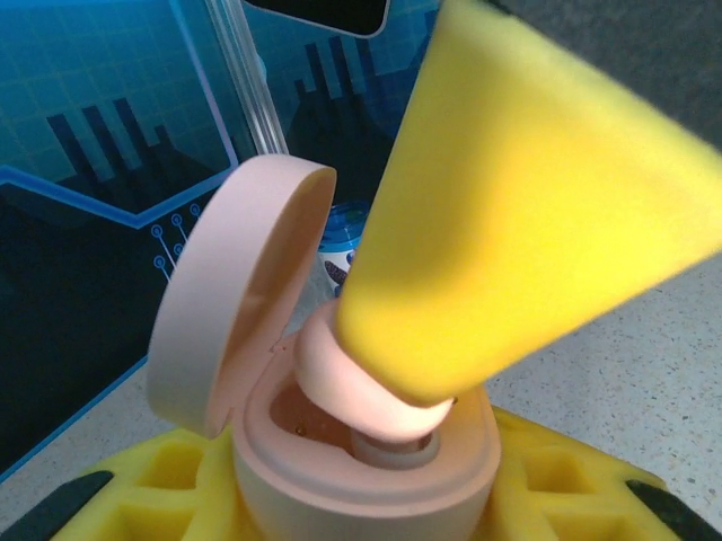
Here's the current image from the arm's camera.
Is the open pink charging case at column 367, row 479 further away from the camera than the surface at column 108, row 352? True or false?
False.
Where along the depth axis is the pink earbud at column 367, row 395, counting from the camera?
Roughly 5.2 cm.
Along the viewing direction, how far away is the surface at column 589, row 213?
Roughly 3.7 cm.
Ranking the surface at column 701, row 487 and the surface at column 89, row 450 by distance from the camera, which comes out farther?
The surface at column 89, row 450.
